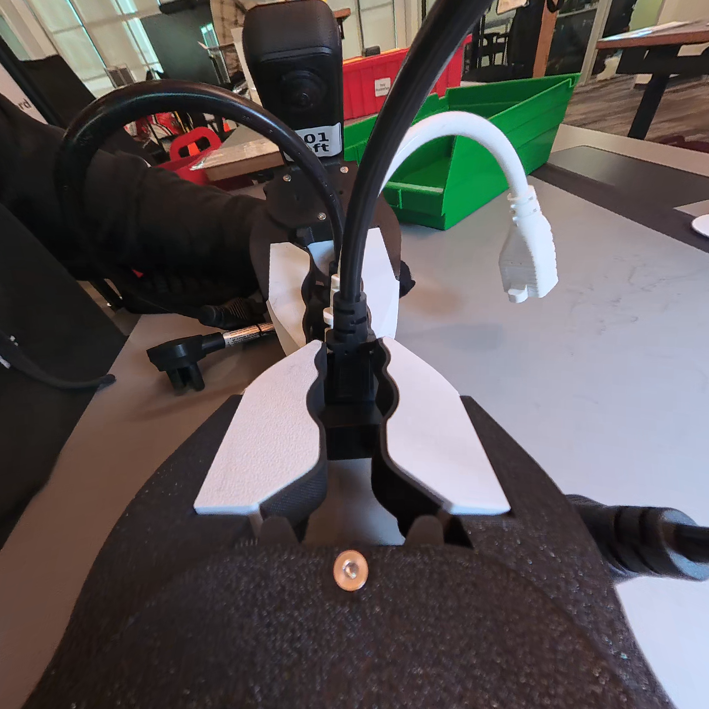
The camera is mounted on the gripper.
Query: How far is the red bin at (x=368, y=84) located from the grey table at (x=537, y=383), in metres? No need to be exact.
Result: 0.87 metres
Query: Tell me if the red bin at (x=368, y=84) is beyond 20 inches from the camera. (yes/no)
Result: Yes
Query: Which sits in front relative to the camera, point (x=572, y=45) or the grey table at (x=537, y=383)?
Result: The grey table at (x=537, y=383)
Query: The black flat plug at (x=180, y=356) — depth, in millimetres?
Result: 230 millimetres
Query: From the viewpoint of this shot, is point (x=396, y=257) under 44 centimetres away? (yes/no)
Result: Yes
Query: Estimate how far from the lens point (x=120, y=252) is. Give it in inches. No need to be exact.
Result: 13 inches
